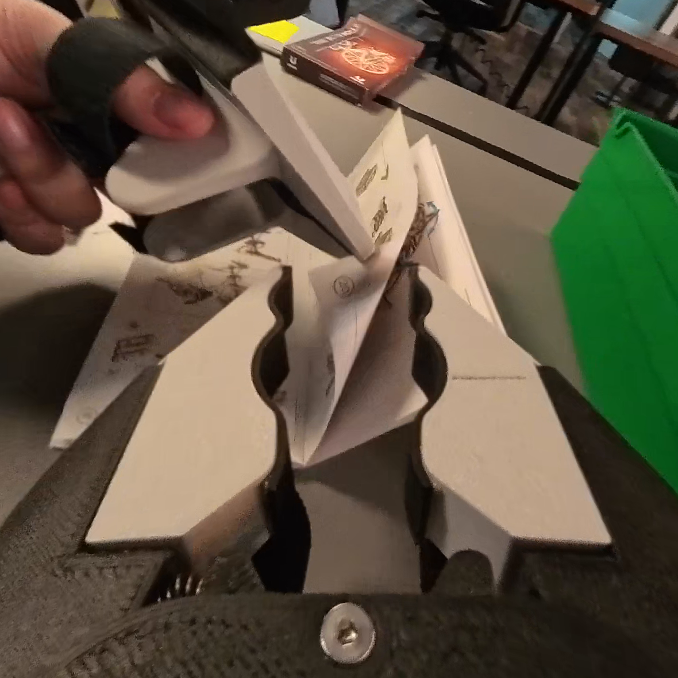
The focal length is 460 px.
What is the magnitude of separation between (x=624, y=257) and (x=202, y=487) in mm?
263

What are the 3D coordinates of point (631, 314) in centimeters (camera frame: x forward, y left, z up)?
(23.2, -15.0, 1.4)

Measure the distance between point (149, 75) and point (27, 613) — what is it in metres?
0.128

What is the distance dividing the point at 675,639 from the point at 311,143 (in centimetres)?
13.0

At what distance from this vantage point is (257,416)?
0.276 feet

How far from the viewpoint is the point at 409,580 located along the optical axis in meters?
0.170

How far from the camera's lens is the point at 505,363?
0.094 m

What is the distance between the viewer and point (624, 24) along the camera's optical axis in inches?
71.60

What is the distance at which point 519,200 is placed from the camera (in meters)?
0.402

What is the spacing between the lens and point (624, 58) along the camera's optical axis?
1845 millimetres

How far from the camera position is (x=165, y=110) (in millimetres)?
129

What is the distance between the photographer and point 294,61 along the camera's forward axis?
16.98 inches

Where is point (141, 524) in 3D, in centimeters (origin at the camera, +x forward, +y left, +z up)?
(6.8, 2.8, -2.6)

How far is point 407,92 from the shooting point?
500 mm

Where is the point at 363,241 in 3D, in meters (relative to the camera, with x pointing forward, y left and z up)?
(0.136, -0.008, 0.030)
